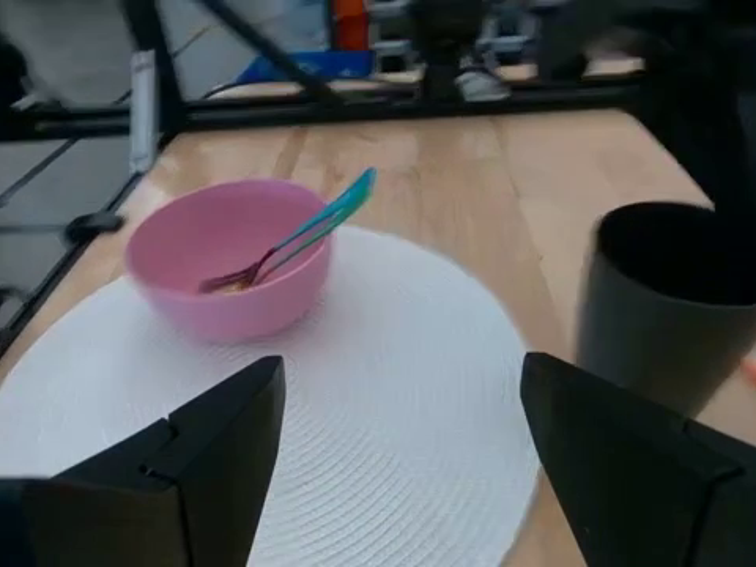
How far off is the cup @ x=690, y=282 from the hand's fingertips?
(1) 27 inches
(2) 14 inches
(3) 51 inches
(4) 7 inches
(4) 7 inches
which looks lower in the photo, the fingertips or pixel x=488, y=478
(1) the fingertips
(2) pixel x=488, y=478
(2) pixel x=488, y=478
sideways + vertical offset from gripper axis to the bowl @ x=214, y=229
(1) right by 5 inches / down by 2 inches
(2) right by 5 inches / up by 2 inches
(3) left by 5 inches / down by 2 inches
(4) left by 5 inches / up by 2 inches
(3) left by 5 inches / down by 2 inches
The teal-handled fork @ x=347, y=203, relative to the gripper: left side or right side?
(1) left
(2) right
(1) left
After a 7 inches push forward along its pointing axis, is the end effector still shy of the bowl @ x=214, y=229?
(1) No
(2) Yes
(2) Yes
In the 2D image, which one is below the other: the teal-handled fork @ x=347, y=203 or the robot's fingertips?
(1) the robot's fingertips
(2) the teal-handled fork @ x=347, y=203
(1) the robot's fingertips
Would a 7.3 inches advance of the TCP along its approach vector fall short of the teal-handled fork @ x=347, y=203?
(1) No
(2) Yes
(2) Yes
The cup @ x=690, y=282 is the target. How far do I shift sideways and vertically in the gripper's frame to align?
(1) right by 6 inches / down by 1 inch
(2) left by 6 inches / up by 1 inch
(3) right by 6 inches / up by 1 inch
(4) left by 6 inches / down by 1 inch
(1) right by 6 inches / down by 1 inch
